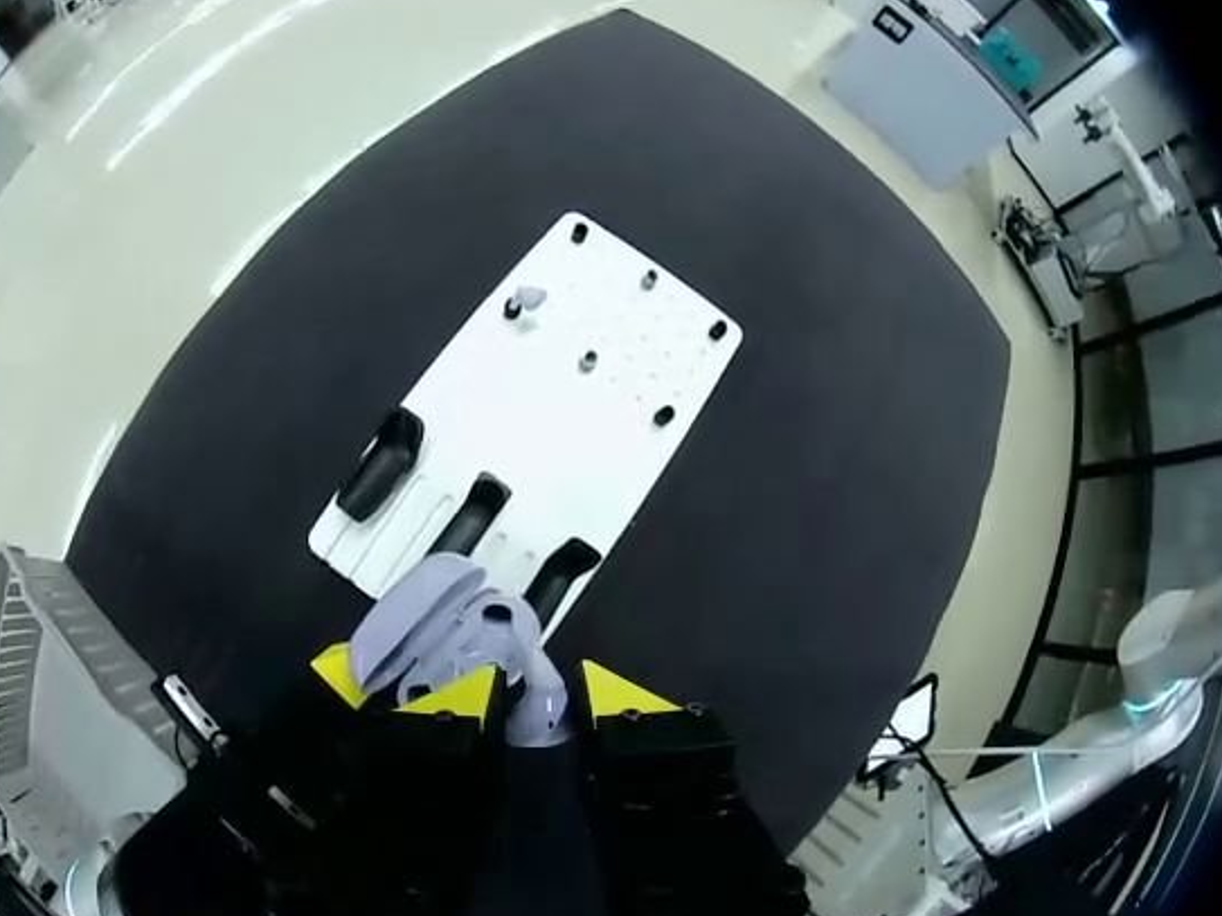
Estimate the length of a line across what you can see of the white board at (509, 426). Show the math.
Physical size ~ 15.9 cm
Endpoints: (430, 367), (632, 518)
Apparent size = sqrt((632 - 430)**2 + (518 - 367)**2) = 252 px
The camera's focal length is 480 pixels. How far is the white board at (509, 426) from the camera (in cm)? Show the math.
Distance = focal length * physical size / apparent size = 480 * 15.9 / 252 = 30.3 cm
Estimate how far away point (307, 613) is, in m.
0.27
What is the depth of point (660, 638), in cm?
29.7
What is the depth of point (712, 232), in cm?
33.0
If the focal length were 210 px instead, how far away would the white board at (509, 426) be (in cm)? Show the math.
Distance = focal length * physical size / apparent size = 210 * 15.9 / 252 = 13.2 cm
